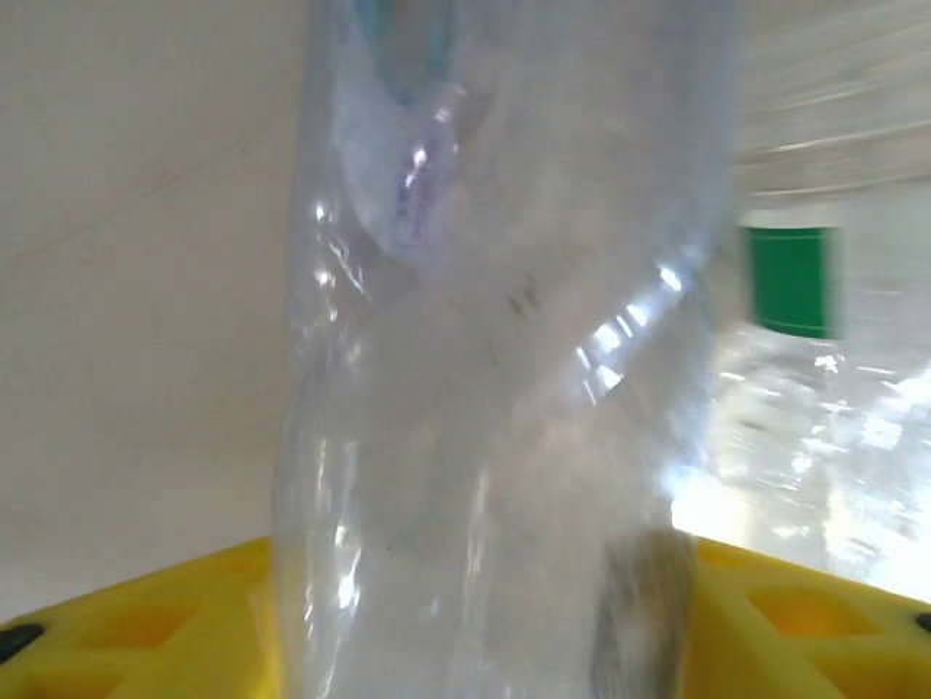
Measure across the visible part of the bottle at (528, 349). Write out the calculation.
True size ~ 9.3 cm
Edges: (294, 335), (708, 361)
Size in the image = sqrt((708 - 294)**2 + (361 - 335)**2) = 415 px
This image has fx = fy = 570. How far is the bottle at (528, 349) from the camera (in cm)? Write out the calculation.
Distance = focal length * true size / size in the image = 570 * 9.3 / 415 = 12.8 cm
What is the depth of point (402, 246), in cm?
11.2
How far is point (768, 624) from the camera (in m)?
0.062
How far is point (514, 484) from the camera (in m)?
0.123
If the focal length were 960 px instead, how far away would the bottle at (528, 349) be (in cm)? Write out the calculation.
Distance = focal length * true size / size in the image = 960 * 9.3 / 415 = 21.5 cm
